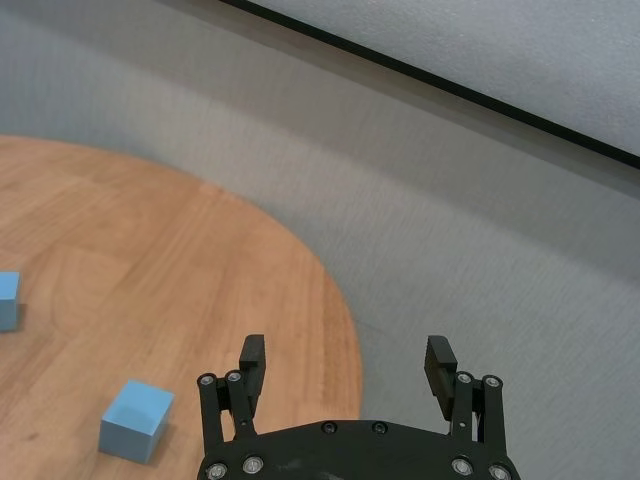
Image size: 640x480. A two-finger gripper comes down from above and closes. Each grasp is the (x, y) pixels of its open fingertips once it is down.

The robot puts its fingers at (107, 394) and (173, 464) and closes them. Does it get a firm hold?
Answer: Yes

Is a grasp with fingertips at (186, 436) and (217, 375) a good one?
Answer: No

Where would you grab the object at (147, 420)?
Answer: [[94, 415], [177, 443]]

